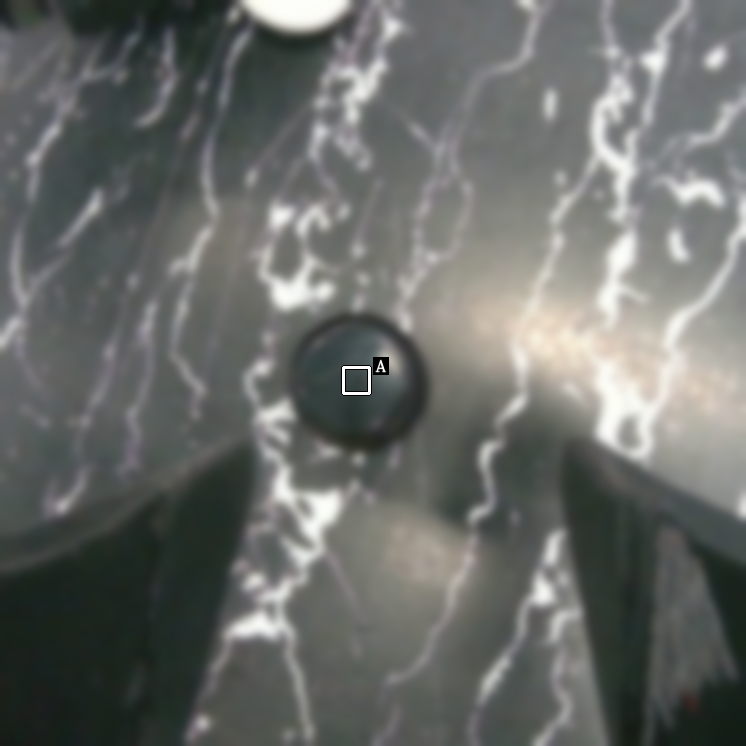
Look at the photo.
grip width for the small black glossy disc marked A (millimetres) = 49
